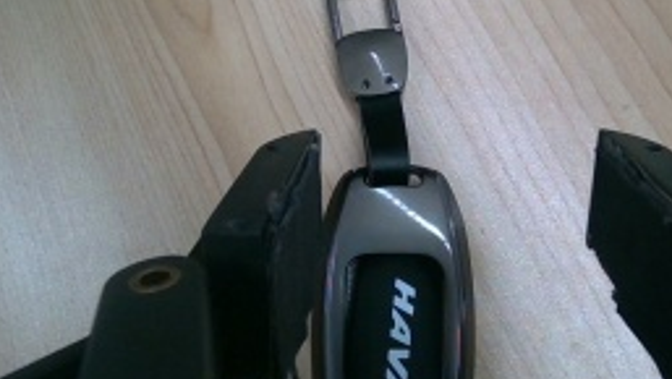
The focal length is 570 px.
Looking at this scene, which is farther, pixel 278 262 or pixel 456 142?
pixel 456 142

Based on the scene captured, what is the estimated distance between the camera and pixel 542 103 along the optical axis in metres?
0.166

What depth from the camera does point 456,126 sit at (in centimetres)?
16.8

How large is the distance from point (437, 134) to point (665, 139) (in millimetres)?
70

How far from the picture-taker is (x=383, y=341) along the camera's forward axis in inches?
5.93

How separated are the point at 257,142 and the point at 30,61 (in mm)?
75

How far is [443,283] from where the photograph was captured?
0.488 feet

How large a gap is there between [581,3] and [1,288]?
0.191 meters

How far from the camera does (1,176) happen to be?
0.585 feet

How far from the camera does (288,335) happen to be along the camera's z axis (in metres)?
0.080

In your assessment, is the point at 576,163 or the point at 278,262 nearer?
the point at 278,262

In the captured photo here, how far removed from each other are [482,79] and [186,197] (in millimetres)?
95

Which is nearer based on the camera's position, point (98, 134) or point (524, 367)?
point (524, 367)

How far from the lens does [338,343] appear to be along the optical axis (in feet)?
0.487

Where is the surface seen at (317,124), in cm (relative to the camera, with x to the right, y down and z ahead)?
(-0.5, -2.0, 17.2)

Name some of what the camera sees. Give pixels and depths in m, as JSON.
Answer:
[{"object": "key fob", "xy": [393, 317], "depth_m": 0.151}]

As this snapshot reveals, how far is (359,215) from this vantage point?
149 millimetres

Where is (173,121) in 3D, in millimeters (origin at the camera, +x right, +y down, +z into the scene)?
(-47, -21, 176)
